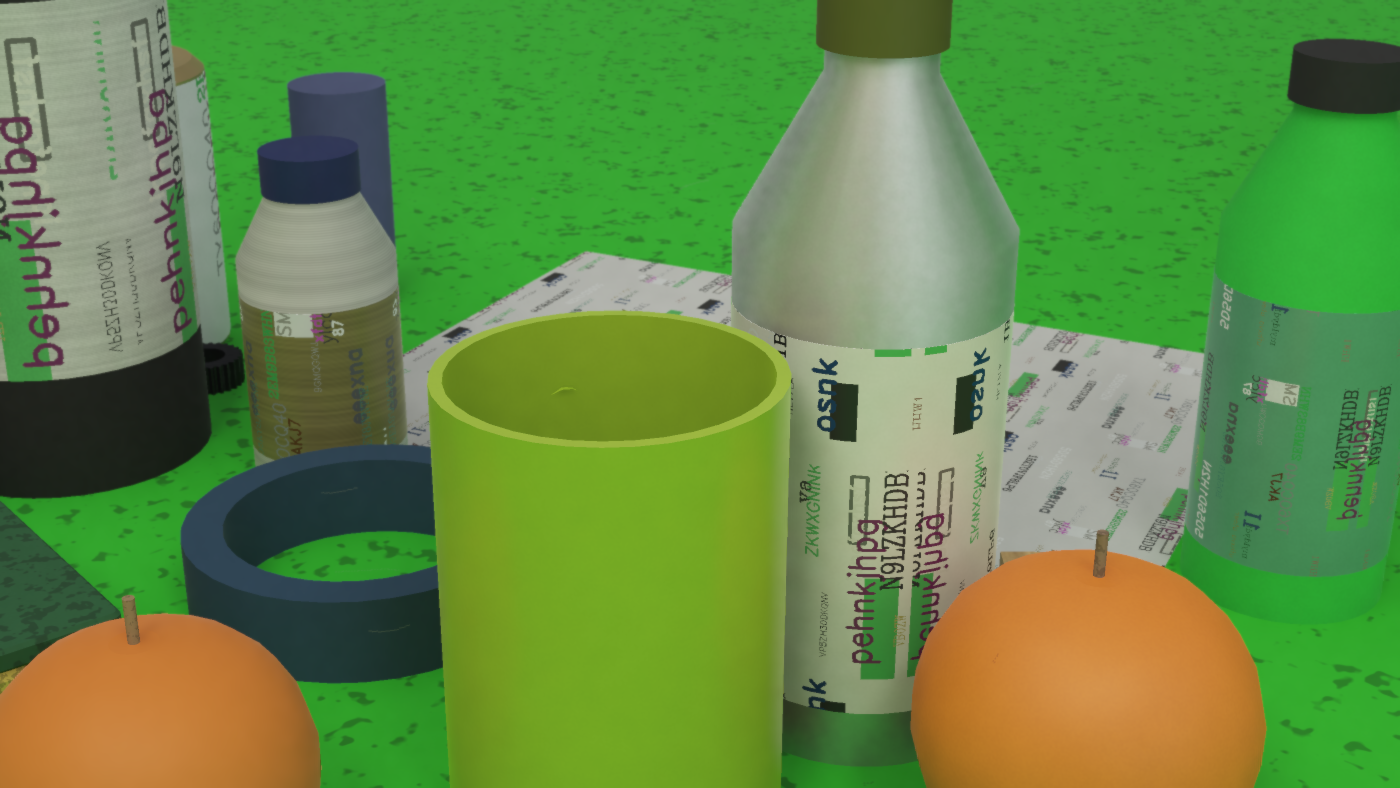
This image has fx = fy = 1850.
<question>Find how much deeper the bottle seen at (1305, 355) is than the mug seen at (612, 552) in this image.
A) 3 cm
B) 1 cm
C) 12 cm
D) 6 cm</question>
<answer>C</answer>
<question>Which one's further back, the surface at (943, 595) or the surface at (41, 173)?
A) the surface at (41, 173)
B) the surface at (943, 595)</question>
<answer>A</answer>
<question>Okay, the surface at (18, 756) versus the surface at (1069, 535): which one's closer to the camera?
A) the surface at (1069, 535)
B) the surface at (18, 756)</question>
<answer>B</answer>
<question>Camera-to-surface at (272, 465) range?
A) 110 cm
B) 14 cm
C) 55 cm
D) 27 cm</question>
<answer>C</answer>
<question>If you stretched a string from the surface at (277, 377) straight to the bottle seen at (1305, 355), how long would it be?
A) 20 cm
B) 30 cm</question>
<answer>B</answer>
